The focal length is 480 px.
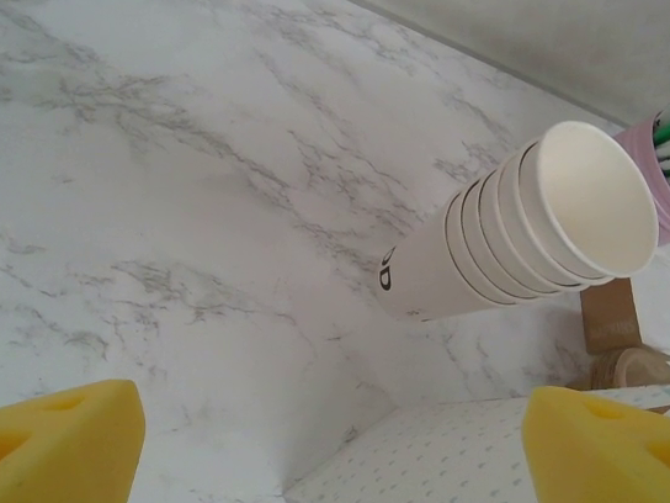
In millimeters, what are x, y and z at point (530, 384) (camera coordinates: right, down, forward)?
(181, 123, 443)

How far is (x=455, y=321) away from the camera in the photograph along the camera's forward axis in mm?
427

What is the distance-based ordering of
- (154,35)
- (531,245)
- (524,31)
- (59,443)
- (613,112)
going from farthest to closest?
(613,112), (524,31), (154,35), (531,245), (59,443)

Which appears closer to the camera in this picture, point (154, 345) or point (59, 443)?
point (59, 443)

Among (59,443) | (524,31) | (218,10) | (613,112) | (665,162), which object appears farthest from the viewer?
(613,112)

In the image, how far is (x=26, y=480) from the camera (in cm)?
6.0

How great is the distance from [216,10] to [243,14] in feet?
0.082

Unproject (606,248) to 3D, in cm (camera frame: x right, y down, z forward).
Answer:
(15.3, -0.2, 27.0)

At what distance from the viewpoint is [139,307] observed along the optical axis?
31.3 centimetres

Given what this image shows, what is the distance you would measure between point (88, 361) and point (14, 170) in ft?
0.438

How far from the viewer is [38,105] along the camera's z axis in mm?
327

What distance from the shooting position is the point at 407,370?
388 mm

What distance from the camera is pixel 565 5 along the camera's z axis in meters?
0.535

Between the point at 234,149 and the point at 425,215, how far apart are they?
185mm

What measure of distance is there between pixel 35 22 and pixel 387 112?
300mm

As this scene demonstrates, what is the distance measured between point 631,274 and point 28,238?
346mm

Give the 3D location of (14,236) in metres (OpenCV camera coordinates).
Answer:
(-0.200, -0.010, 0.294)

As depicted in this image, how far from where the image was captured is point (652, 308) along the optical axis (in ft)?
1.604

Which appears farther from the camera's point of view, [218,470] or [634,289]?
[634,289]

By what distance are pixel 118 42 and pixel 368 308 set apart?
0.940 ft

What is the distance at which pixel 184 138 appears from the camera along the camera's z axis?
0.368 m

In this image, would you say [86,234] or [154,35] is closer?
[86,234]

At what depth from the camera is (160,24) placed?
39.3 centimetres
